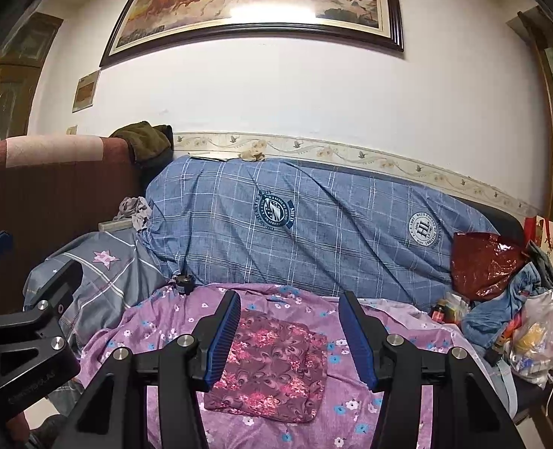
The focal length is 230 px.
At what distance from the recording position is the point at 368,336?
77 mm

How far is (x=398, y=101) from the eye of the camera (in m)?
0.898

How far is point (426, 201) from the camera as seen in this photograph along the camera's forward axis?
754 millimetres

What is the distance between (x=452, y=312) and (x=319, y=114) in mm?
984

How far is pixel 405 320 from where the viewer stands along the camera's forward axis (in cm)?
59.1

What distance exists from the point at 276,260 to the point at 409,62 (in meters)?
1.183

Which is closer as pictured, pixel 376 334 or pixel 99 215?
pixel 376 334

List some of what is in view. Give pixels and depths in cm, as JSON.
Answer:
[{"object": "purple sheet", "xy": [162, 316], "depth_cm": 55.6}, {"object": "folded cloth", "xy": [271, 369], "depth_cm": 38.4}]

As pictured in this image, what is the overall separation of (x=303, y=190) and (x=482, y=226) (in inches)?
30.44

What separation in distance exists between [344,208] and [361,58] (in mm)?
799

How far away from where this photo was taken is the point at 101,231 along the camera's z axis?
0.706m

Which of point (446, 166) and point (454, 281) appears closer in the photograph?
point (454, 281)

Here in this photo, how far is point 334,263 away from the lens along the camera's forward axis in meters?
0.729

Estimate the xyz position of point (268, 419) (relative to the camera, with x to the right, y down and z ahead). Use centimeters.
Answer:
(-1.8, 34.9, 30.7)

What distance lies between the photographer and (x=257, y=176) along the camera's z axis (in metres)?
0.815

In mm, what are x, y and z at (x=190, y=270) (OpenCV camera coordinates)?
(-304, 160, 766)

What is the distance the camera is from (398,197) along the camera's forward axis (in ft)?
2.522
